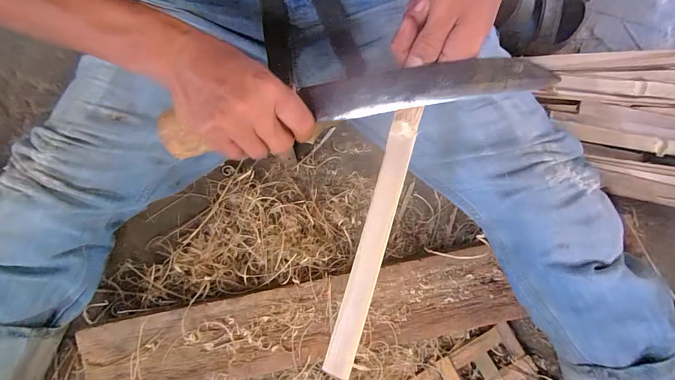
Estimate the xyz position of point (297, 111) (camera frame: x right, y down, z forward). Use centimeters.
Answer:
(-3.2, -6.3, 26.1)

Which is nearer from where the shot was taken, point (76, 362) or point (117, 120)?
point (117, 120)

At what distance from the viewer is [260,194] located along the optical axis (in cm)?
54.2

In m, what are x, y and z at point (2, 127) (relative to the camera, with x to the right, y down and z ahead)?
(-0.604, -0.112, 0.581)

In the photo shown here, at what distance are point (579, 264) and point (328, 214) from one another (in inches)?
13.32

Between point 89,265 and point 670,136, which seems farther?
point 670,136

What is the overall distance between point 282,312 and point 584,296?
38.5cm

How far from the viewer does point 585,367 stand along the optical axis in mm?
408

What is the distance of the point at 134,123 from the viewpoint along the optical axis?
0.37 metres

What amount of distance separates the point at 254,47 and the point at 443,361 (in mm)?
500

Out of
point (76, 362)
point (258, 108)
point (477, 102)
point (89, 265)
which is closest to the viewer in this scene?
point (258, 108)

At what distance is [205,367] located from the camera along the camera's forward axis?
44.5cm

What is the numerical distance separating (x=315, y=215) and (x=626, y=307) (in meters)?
0.41

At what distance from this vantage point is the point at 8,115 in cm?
58.7

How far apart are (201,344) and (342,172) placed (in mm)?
333

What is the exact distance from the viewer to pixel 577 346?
40.4 cm

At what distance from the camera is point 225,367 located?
44.4 cm

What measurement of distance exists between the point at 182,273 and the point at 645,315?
2.015ft

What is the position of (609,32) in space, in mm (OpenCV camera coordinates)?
(506, -294, 600)

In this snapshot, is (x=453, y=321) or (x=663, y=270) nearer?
(x=453, y=321)

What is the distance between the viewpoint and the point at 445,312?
46.5cm

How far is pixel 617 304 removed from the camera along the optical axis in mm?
376

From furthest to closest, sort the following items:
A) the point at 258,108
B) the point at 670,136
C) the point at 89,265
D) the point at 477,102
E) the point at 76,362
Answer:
the point at 670,136, the point at 76,362, the point at 89,265, the point at 477,102, the point at 258,108
